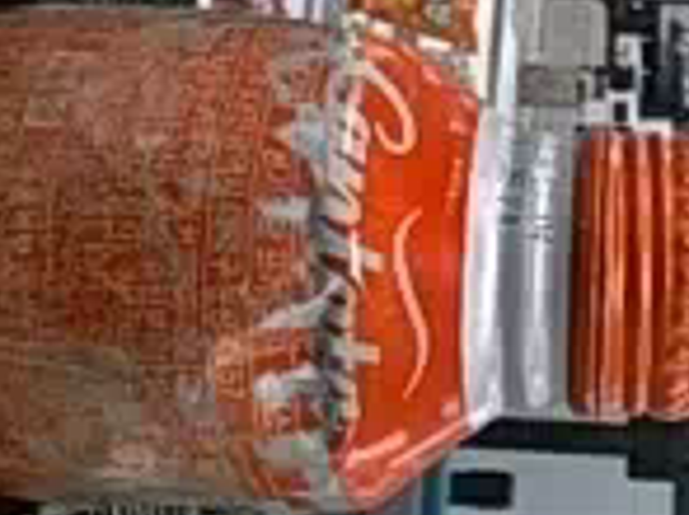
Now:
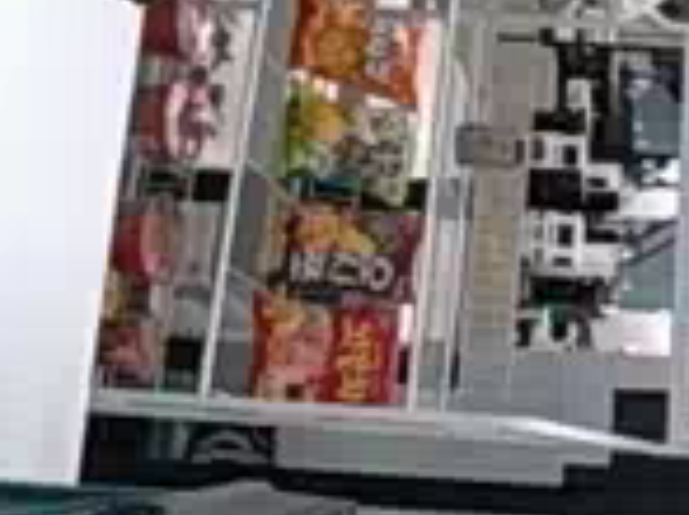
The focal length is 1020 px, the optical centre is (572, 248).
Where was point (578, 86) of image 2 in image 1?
[627, 42]
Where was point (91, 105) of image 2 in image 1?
hidden
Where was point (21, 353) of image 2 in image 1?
hidden
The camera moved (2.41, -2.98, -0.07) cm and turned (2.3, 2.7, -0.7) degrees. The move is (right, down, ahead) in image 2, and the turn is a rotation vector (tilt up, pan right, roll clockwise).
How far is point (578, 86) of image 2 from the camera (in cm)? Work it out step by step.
In image 1: (627, 42)
Lens distortion: small
Without the rotation = (627, 42) rotated by (-2.3, -2.7, 0.7) degrees = (581, 85)
Disparity in x = 581 - 578 = 3 px, too small to triangulate
Depth ~ 838.3 cm
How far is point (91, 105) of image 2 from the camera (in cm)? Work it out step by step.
In image 1: hidden, so can't triangulate
Depth ~ 73.5 cm
